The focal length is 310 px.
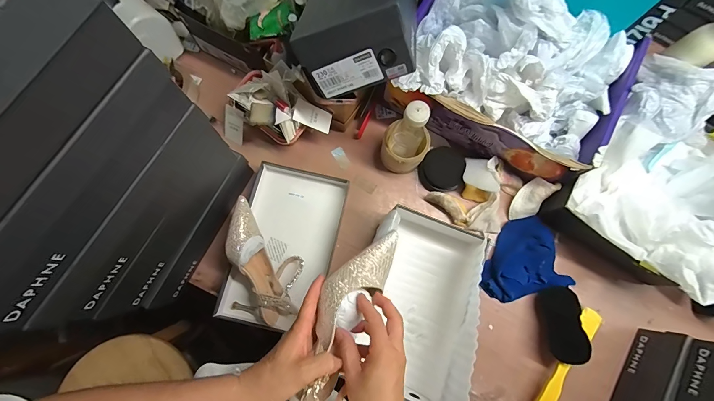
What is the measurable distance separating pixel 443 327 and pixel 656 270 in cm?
36.2

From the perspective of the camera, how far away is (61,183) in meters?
0.28

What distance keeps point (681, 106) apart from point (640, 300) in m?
0.38

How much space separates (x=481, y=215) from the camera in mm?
625

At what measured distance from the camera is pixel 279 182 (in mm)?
644

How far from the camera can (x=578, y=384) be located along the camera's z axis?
59.4 centimetres

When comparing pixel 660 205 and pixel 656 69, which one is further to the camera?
pixel 656 69

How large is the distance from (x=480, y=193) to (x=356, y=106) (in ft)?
1.03

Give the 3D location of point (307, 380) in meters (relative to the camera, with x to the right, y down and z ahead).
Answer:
(-0.052, 0.189, 0.329)

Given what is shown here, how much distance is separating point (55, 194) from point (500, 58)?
23.77 inches

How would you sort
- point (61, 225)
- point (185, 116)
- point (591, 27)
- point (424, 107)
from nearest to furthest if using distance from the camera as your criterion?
point (61, 225)
point (185, 116)
point (424, 107)
point (591, 27)

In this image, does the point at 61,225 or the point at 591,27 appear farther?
the point at 591,27

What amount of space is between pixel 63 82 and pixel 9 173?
3.19 inches

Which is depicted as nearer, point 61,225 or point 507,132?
point 61,225

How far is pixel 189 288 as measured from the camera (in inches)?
41.08

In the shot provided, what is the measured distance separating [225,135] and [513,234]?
24.82 inches

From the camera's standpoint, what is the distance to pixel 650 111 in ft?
1.79

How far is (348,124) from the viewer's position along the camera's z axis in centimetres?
67.6

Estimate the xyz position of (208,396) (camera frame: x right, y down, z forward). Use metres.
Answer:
(-0.151, 0.200, 0.320)

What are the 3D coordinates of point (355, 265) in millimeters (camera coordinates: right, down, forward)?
(-2, 82, 398)

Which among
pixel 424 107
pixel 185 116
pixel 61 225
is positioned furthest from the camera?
pixel 424 107

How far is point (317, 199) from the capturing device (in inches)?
25.48

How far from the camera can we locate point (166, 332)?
75.2cm
